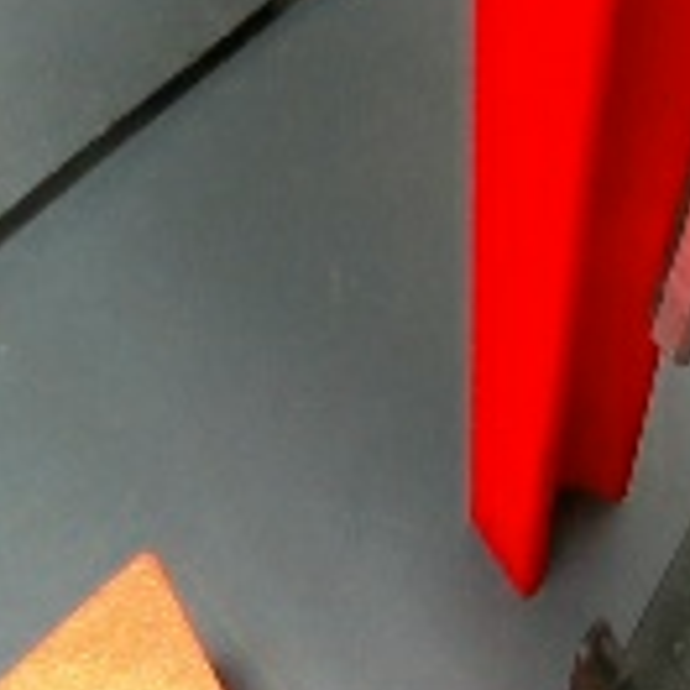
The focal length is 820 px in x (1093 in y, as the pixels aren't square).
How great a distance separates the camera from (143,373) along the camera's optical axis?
0.820 ft

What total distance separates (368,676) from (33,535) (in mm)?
95

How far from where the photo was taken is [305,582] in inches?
8.46

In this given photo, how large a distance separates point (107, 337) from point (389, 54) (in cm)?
12.6

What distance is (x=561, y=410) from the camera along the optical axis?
0.521 ft

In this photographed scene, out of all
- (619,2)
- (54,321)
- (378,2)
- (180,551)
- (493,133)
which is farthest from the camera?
(378,2)

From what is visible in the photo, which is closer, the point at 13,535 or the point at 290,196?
the point at 13,535

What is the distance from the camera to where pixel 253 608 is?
0.214m

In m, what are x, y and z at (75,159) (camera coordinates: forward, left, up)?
(0.292, 0.092, 0.049)

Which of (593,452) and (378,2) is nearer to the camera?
(593,452)

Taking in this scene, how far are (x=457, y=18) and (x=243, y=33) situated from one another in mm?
83

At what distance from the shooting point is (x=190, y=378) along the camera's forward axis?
247 millimetres

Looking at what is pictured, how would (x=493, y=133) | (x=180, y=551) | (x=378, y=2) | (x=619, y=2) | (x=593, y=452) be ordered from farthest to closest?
(x=378, y=2), (x=180, y=551), (x=593, y=452), (x=493, y=133), (x=619, y=2)

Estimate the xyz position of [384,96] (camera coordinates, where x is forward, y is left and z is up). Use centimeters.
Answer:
(29.2, -1.4, 6.7)

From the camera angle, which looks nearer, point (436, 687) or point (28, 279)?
point (436, 687)

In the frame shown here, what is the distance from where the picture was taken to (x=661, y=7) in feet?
0.373

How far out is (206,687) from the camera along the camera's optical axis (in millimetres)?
154

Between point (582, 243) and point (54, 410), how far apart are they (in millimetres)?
171

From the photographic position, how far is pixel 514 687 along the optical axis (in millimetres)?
196

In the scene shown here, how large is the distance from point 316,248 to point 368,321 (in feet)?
0.093

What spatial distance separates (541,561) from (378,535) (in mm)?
43

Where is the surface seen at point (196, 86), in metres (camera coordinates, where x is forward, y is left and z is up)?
(0.305, 0.054, 0.072)

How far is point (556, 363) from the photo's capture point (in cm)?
14.8
